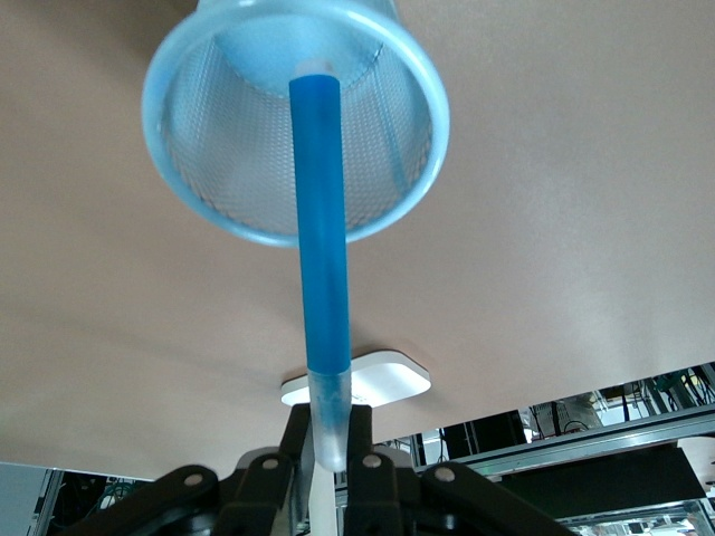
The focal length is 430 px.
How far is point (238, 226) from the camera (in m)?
0.152
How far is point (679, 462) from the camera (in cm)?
100.2
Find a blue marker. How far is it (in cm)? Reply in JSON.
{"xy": [322, 245], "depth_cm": 12.2}
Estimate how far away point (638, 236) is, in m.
0.340
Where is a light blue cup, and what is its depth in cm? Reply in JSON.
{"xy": [213, 145], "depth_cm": 15.9}
